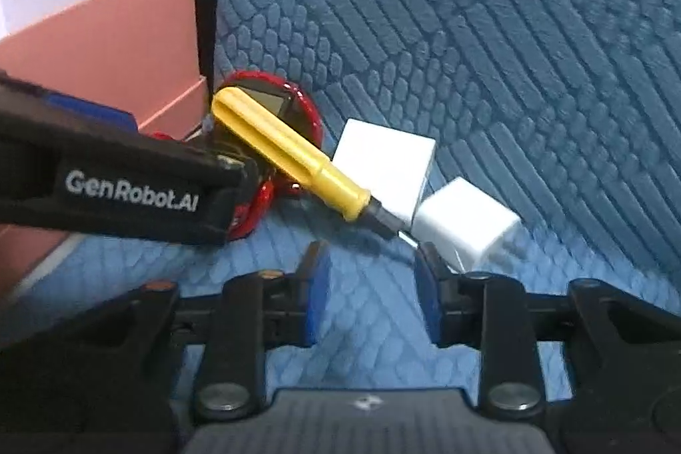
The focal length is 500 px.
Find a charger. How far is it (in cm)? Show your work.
Pixel: (466, 219)
Endpoints: (426, 199), (502, 252)
Apparent span = √((502 − 426)² + (252 − 199)²) = 93 px
Actual span ≈ 4.5 cm
Distance from the camera = focal length × actual span ÷ apparent span = 500 × 4.5 ÷ 93 = 24.2 cm
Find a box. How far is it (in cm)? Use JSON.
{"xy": [96, 37], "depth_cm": 21.2}
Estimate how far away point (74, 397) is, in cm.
5.3
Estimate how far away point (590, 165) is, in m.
0.209
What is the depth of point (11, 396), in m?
0.050
